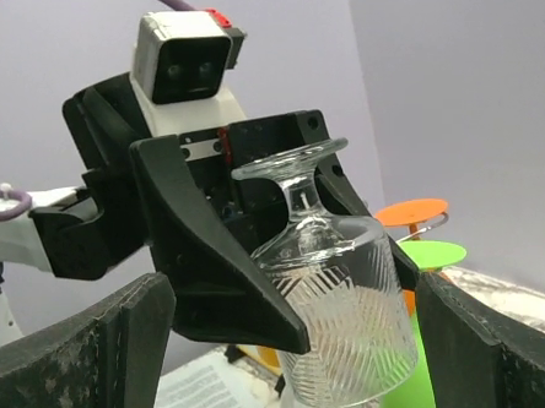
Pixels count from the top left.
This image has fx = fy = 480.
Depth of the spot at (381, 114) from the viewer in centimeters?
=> 105.8 cm
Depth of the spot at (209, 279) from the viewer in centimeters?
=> 22.2 cm
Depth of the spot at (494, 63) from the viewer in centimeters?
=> 77.1 cm
